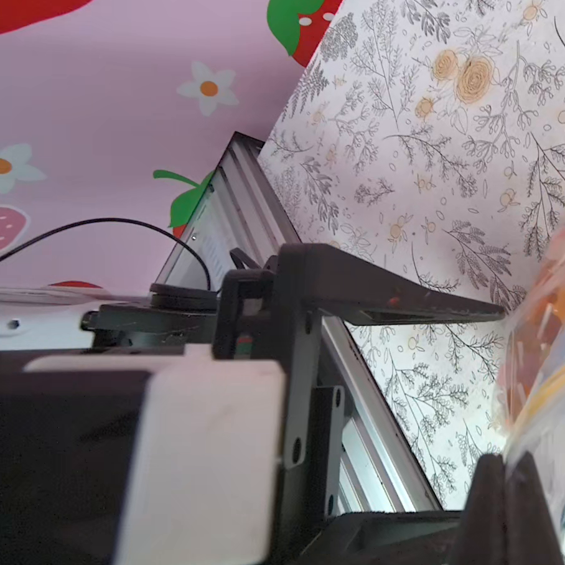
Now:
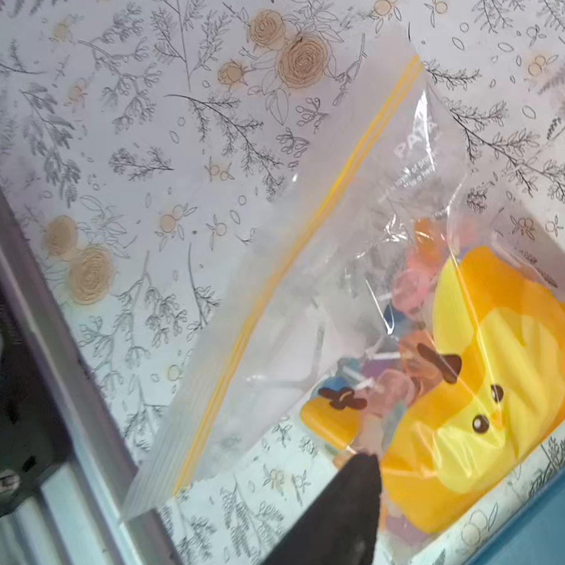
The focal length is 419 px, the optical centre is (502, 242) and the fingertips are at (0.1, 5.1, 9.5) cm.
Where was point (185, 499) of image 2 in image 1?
[431, 442]
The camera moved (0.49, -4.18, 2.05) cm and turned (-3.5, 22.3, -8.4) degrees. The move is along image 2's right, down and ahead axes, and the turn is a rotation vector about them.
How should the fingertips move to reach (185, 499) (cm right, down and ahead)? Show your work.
Match in image 1: (431, 442)
Lens distortion: small
With the camera's turn undone = (431, 442) rotated by (3.5, -22.3, 8.4) degrees = (213, 416)
Shift in y = 416 - 499 = -83 px
Pixels from centre = 416 - 242 = 174 px
Depth = (focal length * move down - pixels from centre * move ahead) / shift = (419 * (-4.18) - 174 * 2.05) / (-83) = (-1751.42 - 356.7) / (-83) = -2108.12 / (-83) = 25.4 cm
Right of the camera: about -19.2 cm
Down from the camera: about 14.6 cm
From the fingertips = (right, down, depth) - fingertips = (-19.2, 14.6, 25.4) - (0.1, 5.1, 9.5) = (-19.3, 9.5, 15.9) cm
Between the fingers? no
